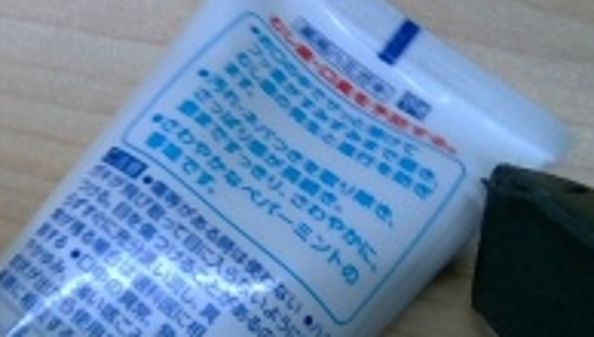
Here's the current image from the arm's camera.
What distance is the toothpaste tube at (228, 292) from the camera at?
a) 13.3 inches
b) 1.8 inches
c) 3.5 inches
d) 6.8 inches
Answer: c)
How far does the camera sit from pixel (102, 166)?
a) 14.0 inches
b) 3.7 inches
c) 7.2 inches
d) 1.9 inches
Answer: b)
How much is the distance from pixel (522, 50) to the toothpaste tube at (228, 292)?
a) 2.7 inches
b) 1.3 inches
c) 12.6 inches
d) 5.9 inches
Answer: a)
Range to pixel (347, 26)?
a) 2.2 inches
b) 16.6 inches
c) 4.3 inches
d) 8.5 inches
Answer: c)
